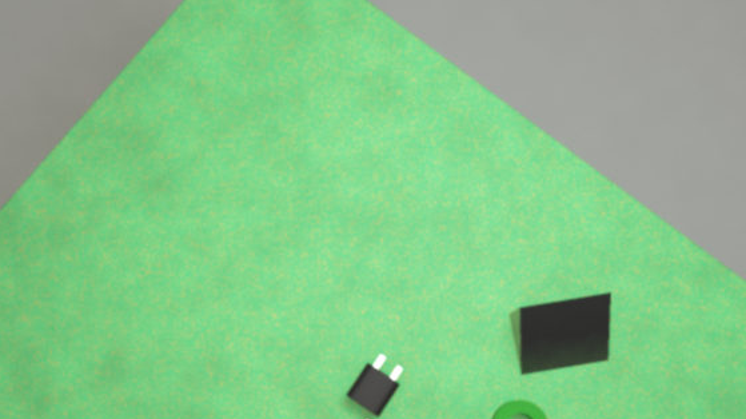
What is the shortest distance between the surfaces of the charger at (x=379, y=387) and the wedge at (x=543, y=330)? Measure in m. about 0.13 metres
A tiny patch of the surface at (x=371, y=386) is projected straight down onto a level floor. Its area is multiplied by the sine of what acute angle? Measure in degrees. about 90°
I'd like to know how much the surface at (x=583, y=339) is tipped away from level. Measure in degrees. about 43°
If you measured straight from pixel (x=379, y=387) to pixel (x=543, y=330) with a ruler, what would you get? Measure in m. about 0.19 metres
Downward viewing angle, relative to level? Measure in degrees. about 78°
